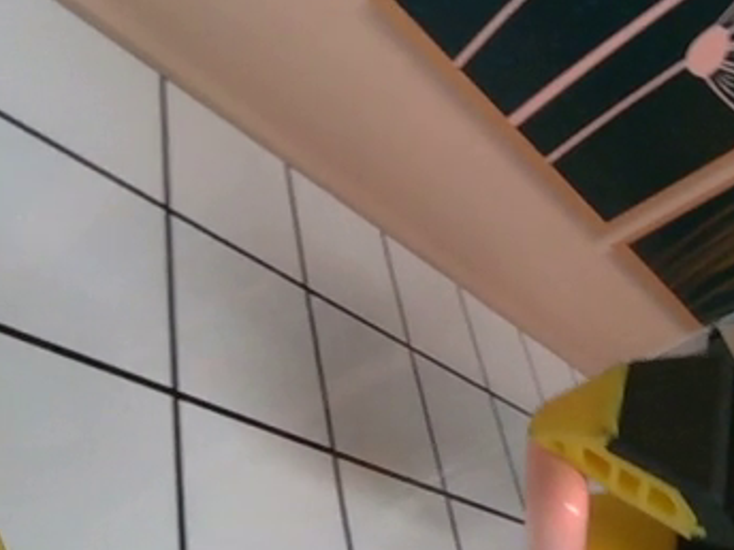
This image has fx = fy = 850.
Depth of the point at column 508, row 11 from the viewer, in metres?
0.513 metres
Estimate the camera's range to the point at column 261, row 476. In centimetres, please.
36.1 centimetres
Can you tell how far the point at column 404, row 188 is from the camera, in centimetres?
62.1 centimetres
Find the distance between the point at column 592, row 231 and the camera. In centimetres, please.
70.6 centimetres
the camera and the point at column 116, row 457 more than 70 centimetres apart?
no
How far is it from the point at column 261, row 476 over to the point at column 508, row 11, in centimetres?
31.9 centimetres
